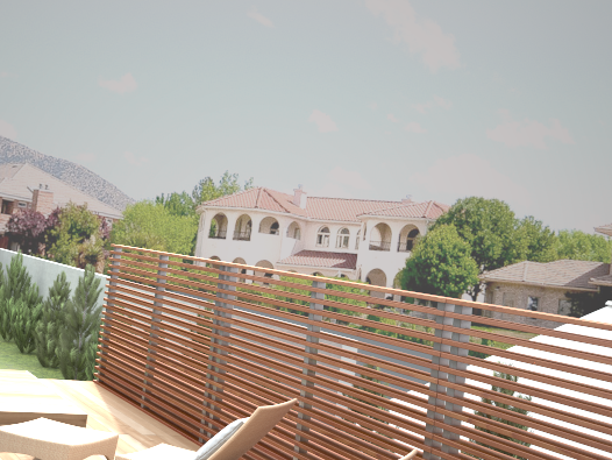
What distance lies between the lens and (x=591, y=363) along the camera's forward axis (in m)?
15.1

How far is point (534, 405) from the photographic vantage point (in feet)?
19.5

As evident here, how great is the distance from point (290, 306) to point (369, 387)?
140 cm

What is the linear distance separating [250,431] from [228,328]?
2.27 meters

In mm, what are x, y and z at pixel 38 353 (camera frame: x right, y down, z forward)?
(-4719, 2168, 18244)

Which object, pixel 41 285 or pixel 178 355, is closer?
pixel 178 355

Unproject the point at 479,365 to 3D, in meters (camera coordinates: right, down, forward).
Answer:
(1.04, 0.80, 6.34)

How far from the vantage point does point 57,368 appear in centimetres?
1849

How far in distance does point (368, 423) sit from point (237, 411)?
7.36 feet

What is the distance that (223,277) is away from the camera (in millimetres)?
10020

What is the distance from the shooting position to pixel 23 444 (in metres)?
7.97

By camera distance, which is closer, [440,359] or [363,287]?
[440,359]

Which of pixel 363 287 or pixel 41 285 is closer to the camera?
pixel 363 287

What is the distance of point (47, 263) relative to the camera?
70.9 ft

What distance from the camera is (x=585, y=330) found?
1657cm

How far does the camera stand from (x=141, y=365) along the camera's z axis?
1173 cm

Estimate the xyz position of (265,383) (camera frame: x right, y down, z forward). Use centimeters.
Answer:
(-34, 129, 884)

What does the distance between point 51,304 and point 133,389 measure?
23.8ft

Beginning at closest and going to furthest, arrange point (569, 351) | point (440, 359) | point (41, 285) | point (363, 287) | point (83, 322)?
point (569, 351) → point (440, 359) → point (363, 287) → point (83, 322) → point (41, 285)

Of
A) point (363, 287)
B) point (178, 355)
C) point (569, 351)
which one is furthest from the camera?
point (178, 355)

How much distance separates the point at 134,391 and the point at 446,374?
6015 mm

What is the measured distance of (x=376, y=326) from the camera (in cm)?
740

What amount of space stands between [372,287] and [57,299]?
39.3 ft
